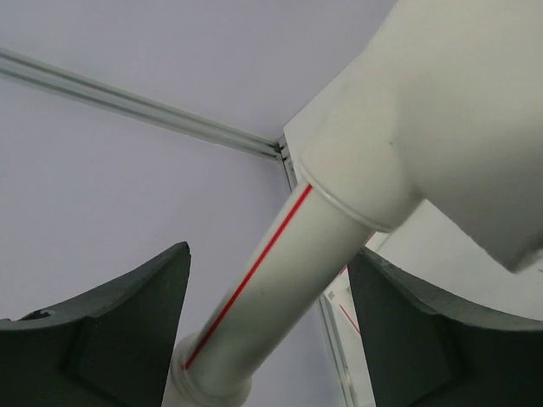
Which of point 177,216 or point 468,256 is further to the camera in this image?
point 177,216

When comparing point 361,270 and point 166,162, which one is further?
point 166,162

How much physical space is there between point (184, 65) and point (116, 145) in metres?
0.170

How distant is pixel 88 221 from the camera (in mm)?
452

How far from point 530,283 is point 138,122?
60.2 centimetres

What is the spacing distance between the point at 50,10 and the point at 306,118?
1.445 feet

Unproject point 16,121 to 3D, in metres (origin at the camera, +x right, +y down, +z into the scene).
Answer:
(-0.345, -0.111, 0.455)

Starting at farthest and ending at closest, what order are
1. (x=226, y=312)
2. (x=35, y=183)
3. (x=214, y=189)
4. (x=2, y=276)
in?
(x=214, y=189) → (x=35, y=183) → (x=2, y=276) → (x=226, y=312)

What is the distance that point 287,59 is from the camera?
583 millimetres

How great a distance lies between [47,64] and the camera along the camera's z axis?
1.620 feet

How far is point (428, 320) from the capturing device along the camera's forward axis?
0.236 ft

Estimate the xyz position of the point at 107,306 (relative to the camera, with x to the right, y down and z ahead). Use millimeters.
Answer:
(-40, 25, 80)

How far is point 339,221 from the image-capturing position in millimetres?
87

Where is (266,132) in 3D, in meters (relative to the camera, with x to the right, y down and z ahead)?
(-0.011, -0.150, 0.738)

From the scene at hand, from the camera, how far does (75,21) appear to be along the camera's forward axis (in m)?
0.457

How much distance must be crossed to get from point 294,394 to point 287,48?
1.838 ft

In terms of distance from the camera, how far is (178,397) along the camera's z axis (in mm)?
116

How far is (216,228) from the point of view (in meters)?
0.590

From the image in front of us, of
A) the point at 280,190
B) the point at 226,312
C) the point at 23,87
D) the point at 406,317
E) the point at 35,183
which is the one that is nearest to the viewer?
the point at 406,317

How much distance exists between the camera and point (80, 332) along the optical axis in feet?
0.213

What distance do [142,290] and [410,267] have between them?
42.8cm

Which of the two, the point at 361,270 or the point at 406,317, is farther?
the point at 361,270

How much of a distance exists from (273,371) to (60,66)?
0.567 metres
